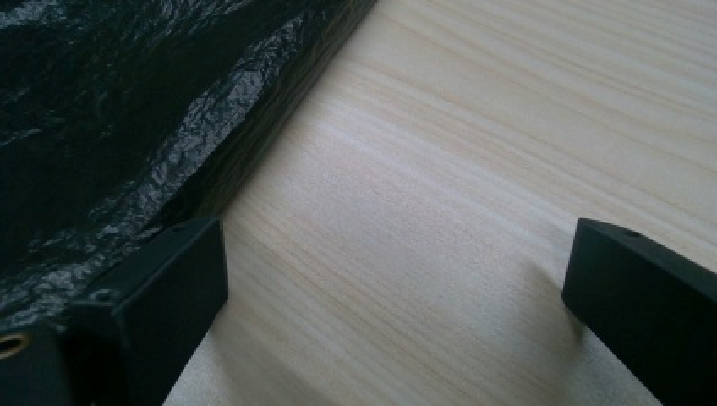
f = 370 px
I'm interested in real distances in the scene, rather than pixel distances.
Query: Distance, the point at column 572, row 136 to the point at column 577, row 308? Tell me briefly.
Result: Around 6.4 cm, point to point.
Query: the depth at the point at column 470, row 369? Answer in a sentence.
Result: I'd say 9.5 cm.
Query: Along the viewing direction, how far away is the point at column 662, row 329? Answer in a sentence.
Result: It's 6.5 cm away.
